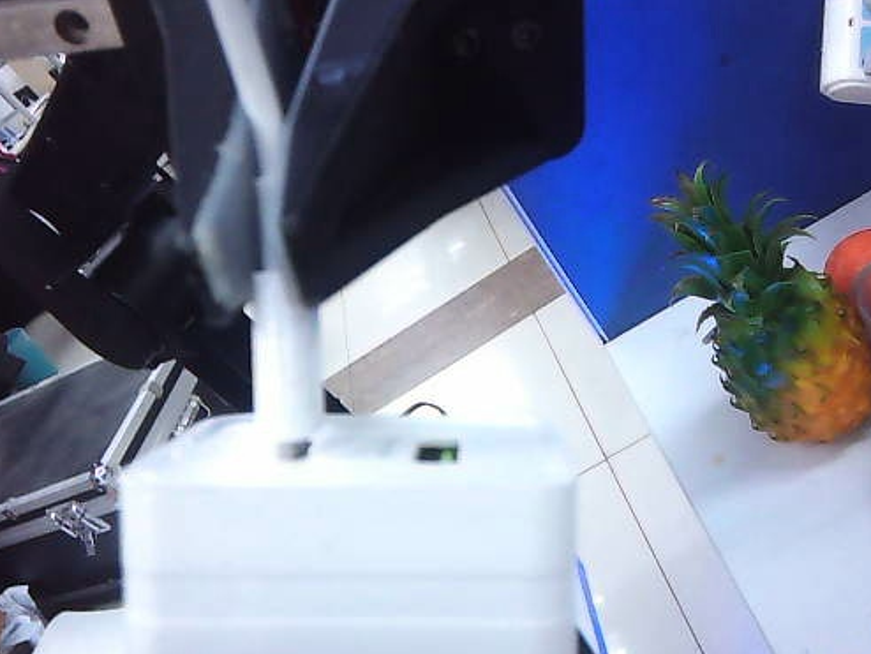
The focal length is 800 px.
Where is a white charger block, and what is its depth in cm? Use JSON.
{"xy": [371, 589], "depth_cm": 7.8}
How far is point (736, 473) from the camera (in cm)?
60.6
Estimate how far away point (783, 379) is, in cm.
53.1
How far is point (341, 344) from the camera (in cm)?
260.6
